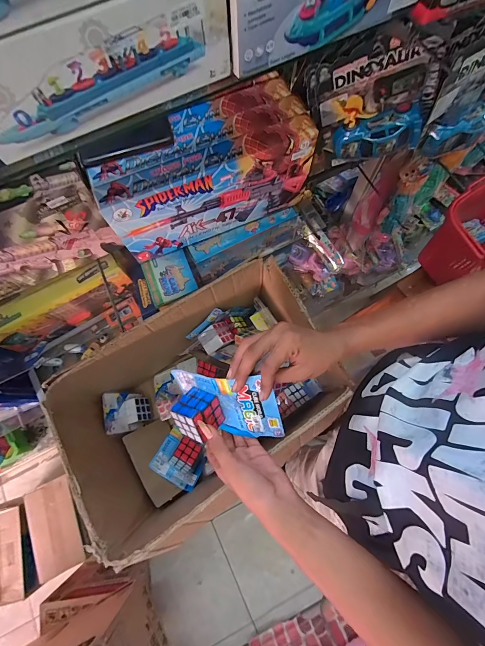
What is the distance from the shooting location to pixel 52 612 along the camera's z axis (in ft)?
3.291

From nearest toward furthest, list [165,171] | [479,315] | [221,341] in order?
[479,315] → [165,171] → [221,341]

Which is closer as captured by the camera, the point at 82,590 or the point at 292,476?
the point at 292,476

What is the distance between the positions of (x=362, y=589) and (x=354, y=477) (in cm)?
12.5

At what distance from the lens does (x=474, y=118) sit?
568mm

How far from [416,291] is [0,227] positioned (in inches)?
38.06

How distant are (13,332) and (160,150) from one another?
588 mm

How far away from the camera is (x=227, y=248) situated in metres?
0.744

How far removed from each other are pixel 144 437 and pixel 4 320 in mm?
447

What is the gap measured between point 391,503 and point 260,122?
0.616m

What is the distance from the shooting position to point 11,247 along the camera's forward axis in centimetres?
57.2

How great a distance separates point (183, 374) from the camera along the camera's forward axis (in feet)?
1.558

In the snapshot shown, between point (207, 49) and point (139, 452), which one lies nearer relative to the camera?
point (207, 49)

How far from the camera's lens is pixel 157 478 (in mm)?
677

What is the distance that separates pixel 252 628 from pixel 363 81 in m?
1.725

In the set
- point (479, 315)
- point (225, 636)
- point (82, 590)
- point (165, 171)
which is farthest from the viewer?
point (225, 636)

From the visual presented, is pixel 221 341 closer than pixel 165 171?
No

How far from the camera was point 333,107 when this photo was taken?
55.7 centimetres

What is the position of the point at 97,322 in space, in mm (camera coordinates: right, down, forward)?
(-425, -1, 894)

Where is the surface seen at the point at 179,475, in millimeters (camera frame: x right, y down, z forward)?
(-143, 350, 701)

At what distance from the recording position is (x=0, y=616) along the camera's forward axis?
121.3 centimetres

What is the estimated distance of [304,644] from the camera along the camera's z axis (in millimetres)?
1102

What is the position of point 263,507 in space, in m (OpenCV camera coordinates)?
(0.026, 0.227, 0.376)
